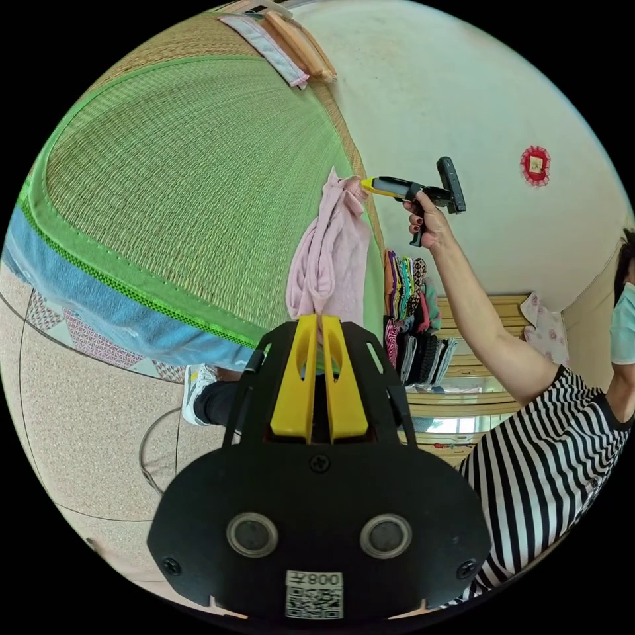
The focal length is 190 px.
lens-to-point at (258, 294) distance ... 172 mm
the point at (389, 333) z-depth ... 981 mm
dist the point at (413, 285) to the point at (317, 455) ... 1187 mm
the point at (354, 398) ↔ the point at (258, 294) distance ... 137 mm
